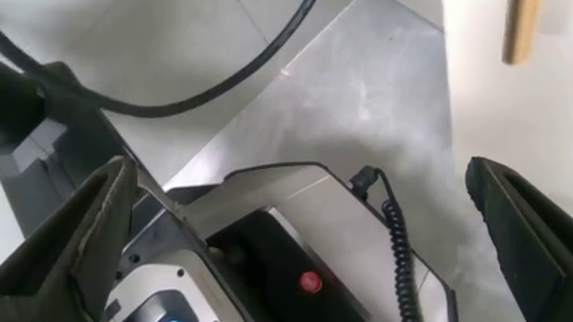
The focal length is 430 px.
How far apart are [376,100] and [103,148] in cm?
54.5

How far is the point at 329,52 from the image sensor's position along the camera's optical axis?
966 mm

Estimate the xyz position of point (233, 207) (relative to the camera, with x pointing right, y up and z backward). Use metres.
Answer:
(-0.091, -0.081, -0.733)

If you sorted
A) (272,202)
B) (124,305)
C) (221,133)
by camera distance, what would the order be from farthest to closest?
(221,133)
(272,202)
(124,305)

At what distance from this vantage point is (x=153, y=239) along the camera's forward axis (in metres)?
0.560

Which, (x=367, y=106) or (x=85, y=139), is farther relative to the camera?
(x=367, y=106)

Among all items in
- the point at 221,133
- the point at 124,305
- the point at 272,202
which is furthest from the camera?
the point at 221,133

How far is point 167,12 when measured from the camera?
75.4cm

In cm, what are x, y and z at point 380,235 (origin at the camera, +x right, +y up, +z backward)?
(16.2, -12.9, -74.0)

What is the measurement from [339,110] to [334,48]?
15.0cm

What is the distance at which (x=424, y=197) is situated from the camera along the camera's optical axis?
2.585ft

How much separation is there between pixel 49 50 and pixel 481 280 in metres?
0.797

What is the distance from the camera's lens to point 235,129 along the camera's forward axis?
40.05 inches

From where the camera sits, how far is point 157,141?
3.119ft

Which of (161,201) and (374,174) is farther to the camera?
(374,174)

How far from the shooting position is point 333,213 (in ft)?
2.453

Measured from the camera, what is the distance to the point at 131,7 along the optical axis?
0.713 m

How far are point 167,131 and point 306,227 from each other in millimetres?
400

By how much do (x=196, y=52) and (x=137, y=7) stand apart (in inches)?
5.83

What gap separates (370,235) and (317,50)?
45.0cm

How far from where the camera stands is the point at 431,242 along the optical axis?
0.758m

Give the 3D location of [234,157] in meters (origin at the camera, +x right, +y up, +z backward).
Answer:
(-0.120, 0.007, -0.999)

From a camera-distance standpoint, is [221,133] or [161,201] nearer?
[161,201]
